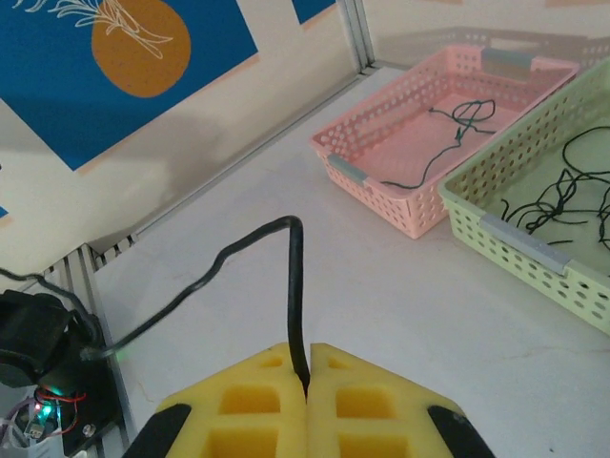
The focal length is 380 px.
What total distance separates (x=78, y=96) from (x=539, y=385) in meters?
0.732

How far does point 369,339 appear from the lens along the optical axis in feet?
1.296

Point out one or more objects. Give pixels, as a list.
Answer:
- cable [294,286]

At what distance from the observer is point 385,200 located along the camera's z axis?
451mm

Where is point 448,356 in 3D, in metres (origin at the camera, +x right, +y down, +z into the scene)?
(0.139, 0.121, 0.355)

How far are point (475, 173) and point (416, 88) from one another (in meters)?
0.241

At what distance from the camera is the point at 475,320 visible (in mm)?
369

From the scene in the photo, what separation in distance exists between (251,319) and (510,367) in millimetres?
284

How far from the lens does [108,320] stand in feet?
1.828

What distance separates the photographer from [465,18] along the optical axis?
61.6 centimetres

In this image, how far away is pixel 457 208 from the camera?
377 mm

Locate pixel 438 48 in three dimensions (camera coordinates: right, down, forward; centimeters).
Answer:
(25.6, -34.0, 70.0)

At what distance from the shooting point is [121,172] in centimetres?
70.4

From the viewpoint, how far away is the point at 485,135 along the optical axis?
0.532 meters

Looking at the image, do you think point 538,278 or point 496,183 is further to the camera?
point 496,183

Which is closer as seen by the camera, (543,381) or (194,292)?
(543,381)

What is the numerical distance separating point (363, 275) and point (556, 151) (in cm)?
29.1

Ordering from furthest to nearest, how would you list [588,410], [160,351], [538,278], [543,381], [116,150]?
[116,150] > [160,351] > [538,278] > [543,381] > [588,410]
